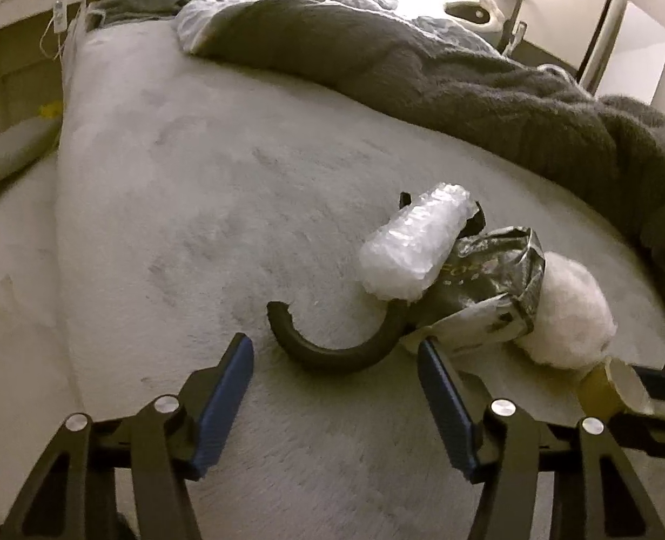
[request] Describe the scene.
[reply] A gripper with two blue-padded fingers is held over a soft, light grey bed. A small cluster of items lies on it, including a curved black tube, a bubble-wrapped item, a shiny dark wrapper and a fluffy white ball. A thick dark blanket is bunched up behind them.
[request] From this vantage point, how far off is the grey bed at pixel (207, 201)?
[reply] 17.6 cm
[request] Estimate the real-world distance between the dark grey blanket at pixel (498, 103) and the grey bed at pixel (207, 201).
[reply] 29.5 cm
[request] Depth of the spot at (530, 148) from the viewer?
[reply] 28.1 cm
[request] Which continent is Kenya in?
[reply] Kenya is in Africa.
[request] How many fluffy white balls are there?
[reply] Just one.
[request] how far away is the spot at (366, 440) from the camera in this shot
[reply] 10.8 cm
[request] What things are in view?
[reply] A bed, a dark grey blanket, a curved black tube, bubble wrap, a shiny dark wrapper, a fluffy white ball, a gold-coloured round object and a gripper.
